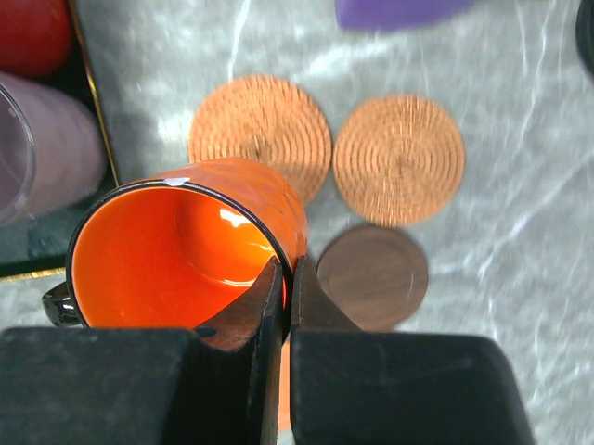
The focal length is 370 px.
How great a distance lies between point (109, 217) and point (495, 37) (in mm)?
280

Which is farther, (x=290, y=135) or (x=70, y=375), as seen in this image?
(x=290, y=135)

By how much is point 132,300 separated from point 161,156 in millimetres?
147

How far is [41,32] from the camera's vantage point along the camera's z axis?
222mm

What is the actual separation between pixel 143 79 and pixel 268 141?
0.103m

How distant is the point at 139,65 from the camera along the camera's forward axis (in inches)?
10.48

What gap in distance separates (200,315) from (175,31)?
205mm

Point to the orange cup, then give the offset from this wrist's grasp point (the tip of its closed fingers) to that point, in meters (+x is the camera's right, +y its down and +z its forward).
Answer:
[177,251], offset (-0.063, -0.002, 0.049)

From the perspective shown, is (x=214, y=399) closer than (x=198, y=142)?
Yes

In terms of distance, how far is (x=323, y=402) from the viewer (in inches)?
1.17

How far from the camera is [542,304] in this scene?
30.0 centimetres

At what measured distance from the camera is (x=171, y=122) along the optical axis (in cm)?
27.4

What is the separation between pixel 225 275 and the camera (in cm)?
20.8

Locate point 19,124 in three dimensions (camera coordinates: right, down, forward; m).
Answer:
(-0.148, -0.050, 0.188)

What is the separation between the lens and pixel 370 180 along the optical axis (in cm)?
27.6

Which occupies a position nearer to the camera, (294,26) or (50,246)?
(294,26)

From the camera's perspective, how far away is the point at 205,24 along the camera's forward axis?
0.261 m

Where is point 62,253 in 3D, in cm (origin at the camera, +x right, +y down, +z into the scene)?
(-19.3, 2.6, 28.9)
